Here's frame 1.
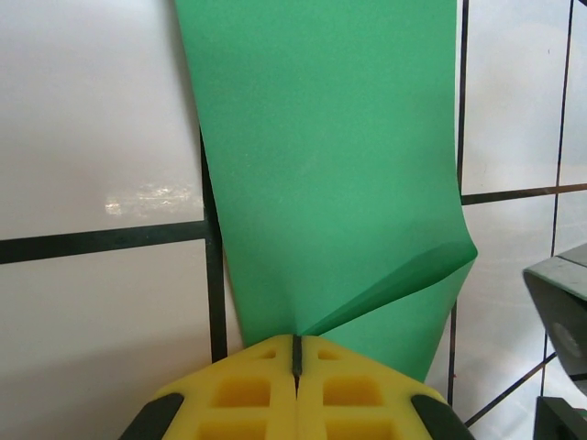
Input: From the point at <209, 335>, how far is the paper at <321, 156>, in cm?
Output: 5cm
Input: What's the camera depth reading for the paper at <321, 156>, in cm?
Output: 10cm
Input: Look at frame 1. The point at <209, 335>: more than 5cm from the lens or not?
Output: yes
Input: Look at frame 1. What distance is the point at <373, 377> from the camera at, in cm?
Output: 7cm
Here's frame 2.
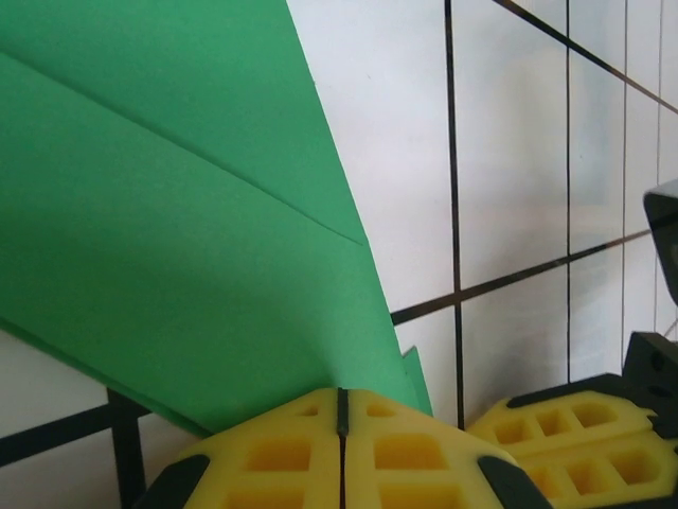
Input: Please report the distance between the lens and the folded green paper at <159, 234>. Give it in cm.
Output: 6cm
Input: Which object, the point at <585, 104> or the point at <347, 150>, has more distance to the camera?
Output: the point at <585, 104>
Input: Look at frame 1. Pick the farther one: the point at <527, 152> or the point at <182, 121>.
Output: the point at <527, 152>
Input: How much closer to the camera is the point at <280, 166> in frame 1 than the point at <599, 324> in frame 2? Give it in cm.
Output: 15cm
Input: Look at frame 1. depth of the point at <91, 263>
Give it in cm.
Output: 7cm
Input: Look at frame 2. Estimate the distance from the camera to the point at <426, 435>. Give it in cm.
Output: 7cm
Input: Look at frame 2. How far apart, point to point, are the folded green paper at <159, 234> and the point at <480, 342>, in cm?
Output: 12cm
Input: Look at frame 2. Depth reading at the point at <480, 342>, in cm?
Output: 15cm
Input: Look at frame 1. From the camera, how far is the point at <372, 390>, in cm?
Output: 7cm
